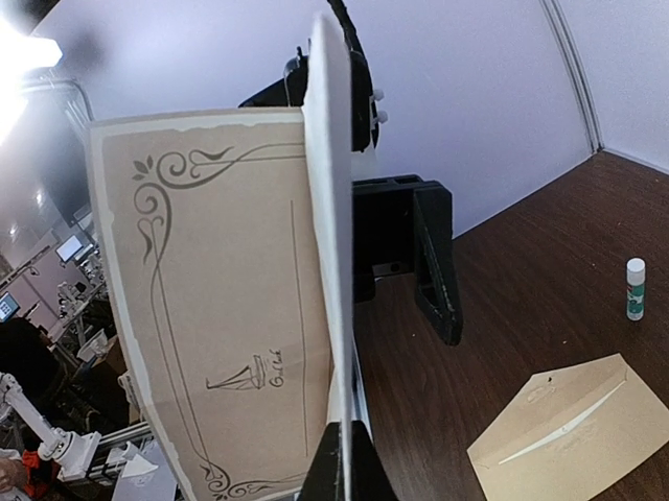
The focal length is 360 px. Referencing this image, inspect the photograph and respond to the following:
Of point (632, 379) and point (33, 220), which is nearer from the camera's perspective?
point (632, 379)

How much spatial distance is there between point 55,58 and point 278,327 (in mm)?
828

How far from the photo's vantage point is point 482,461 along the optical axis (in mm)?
327

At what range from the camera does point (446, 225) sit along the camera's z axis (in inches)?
6.36

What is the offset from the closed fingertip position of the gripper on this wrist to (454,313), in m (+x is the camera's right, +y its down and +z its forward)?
(0.044, -0.029, 0.041)

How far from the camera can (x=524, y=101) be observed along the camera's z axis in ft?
2.173

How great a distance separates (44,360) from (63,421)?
463 mm

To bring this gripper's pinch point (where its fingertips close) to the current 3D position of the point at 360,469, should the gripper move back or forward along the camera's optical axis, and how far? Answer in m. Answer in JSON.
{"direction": "back", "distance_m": 0.026}

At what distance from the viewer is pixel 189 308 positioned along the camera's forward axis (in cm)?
10.2

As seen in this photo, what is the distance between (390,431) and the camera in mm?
433

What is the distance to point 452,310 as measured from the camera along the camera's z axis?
134 mm

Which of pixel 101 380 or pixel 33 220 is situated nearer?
pixel 101 380

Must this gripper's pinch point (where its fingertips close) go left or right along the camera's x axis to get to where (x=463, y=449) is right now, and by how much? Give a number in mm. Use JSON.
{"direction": "right", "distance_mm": 145}

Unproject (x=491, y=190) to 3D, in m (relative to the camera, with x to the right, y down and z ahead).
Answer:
(0.343, -0.130, 0.741)

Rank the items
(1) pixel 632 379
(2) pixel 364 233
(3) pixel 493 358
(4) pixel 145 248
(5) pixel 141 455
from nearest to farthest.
(4) pixel 145 248
(2) pixel 364 233
(1) pixel 632 379
(3) pixel 493 358
(5) pixel 141 455

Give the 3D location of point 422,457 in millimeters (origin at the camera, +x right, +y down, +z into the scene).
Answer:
(102, 257, 374)

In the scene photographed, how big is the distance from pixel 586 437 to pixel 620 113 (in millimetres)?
674

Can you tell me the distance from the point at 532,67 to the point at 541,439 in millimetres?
718

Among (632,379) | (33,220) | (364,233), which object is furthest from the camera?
(33,220)

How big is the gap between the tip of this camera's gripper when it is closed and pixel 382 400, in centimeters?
43.1

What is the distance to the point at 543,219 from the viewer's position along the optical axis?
607 mm

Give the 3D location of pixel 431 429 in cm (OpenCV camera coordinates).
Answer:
(11.7, 23.2, 40.3)

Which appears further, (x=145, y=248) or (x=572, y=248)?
(x=572, y=248)

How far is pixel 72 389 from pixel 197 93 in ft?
8.826

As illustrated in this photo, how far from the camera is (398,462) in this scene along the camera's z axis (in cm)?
38.5

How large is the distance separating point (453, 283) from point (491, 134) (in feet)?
2.193

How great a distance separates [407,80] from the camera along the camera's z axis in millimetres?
631
